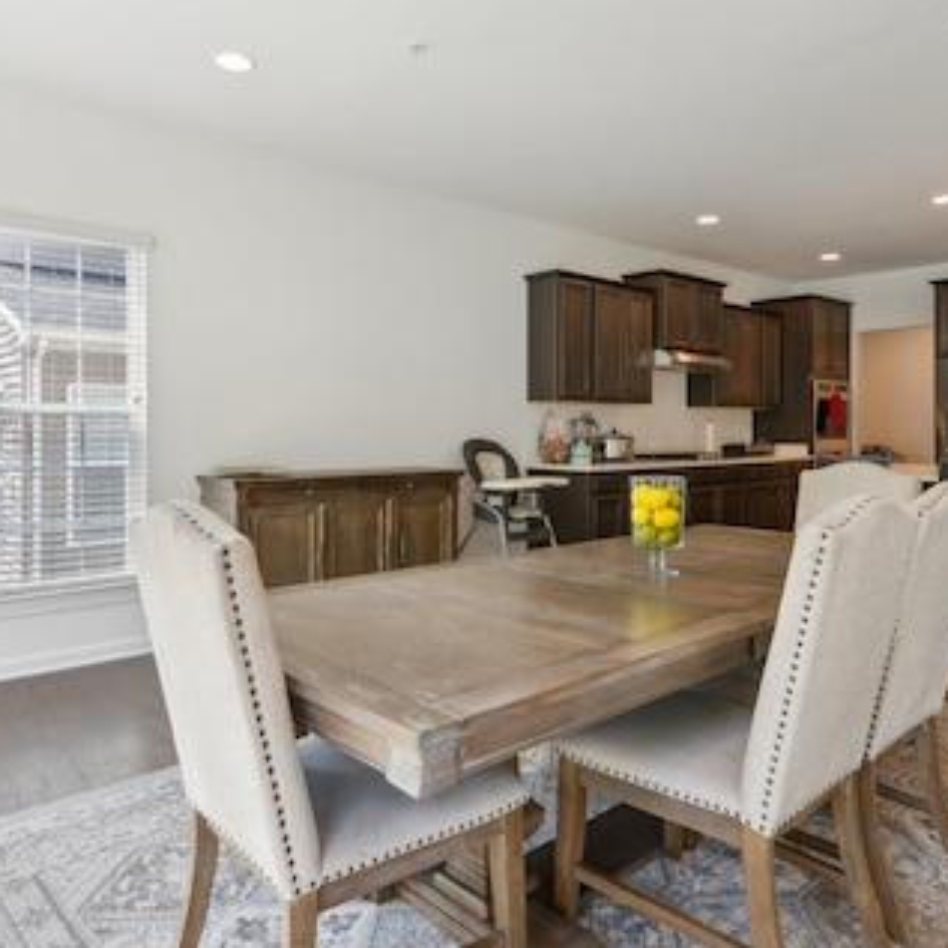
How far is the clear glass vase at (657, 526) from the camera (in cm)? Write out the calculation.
Edge pixels: (658, 476), (658, 576)
Real size ~ 28.6 cm
Apparent size = 576 - 476 = 100 px
Focal length ~ 810 px
Depth = focal length * real size / apparent size = 810 * 28.6 / 100 = 231.7 cm
